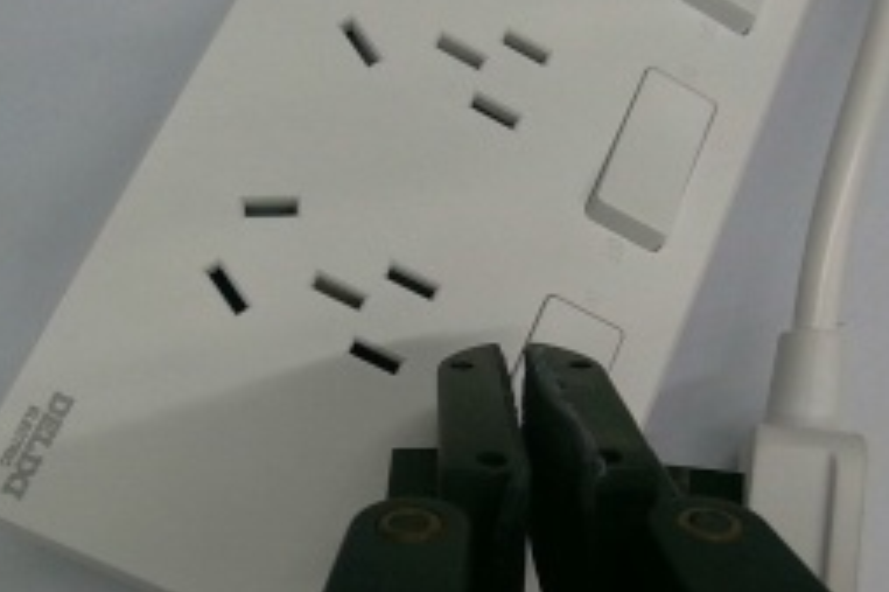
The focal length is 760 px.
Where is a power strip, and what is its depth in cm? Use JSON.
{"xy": [439, 176], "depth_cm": 11.8}
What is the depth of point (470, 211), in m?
0.12
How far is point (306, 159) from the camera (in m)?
0.11
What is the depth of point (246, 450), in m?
0.11
